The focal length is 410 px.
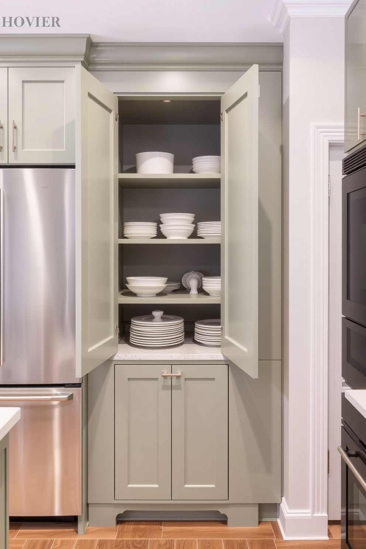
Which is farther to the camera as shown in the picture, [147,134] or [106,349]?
[147,134]

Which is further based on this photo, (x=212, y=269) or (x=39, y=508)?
(x=212, y=269)

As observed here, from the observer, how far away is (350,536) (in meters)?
1.30

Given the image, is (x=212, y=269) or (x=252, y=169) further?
(x=212, y=269)

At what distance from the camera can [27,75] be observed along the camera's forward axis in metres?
2.02

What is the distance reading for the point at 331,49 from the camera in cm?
198

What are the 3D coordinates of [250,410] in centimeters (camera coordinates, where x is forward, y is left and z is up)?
(213, -35, -70)

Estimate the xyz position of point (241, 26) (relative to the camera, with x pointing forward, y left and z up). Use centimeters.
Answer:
(199, -28, 120)

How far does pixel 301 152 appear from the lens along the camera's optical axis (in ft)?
6.57

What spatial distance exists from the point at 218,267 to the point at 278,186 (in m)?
0.74

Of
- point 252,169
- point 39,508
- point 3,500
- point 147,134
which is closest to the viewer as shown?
point 3,500

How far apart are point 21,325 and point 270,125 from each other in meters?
1.61

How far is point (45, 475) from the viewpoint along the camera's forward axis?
206cm

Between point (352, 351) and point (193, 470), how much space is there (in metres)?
1.15

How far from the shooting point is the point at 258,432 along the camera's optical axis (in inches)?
84.1

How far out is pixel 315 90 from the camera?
6.54ft

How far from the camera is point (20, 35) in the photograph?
2014mm

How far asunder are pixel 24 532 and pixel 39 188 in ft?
5.77

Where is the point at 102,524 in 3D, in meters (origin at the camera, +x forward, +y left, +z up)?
(2.16, 0.42, -1.32)

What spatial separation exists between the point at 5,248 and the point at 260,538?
6.29 ft

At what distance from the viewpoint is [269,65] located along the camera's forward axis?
6.96 feet

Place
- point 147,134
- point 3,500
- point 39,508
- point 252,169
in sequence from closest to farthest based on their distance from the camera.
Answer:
1. point 3,500
2. point 252,169
3. point 39,508
4. point 147,134

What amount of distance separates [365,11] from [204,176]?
3.41 ft
